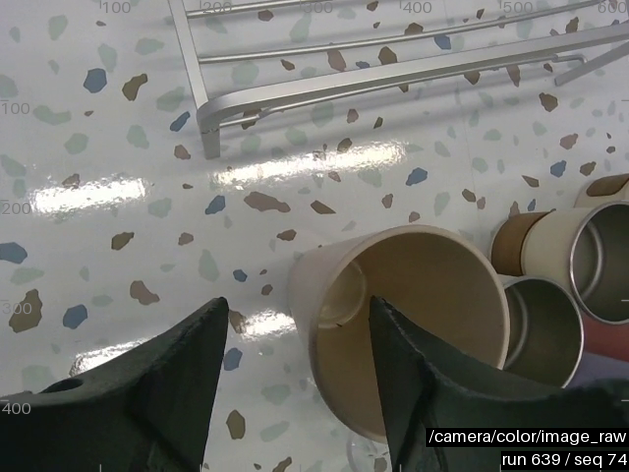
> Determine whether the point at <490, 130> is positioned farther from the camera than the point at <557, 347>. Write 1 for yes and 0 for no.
1
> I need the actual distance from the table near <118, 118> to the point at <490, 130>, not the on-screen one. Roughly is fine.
It comes to 271mm.
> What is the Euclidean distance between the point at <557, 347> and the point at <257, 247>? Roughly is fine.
That's roughly 205mm.
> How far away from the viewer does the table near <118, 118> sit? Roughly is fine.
Around 236mm.
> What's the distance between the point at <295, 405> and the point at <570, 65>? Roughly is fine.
Around 357mm.
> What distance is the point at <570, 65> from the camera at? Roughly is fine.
That's 324mm.
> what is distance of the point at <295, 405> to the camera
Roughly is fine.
It's 269mm away.
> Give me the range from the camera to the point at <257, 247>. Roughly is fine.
260mm from the camera.
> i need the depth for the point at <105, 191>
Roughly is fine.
Depth: 235mm.
